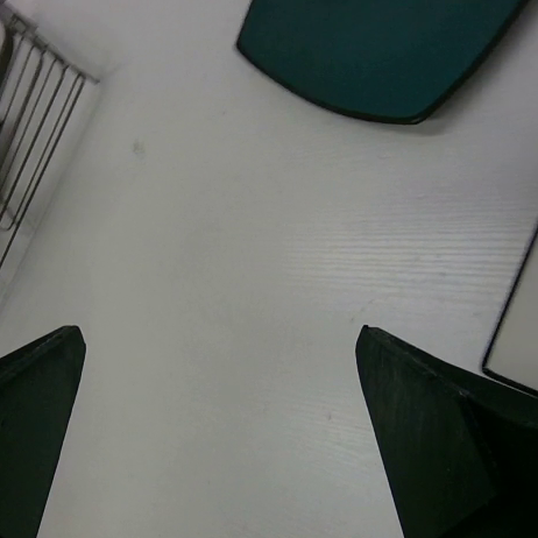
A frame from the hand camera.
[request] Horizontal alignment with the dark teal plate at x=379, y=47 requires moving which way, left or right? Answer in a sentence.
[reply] That's right.
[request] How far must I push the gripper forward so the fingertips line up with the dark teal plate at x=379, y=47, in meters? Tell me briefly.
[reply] Something like 0.213 m.
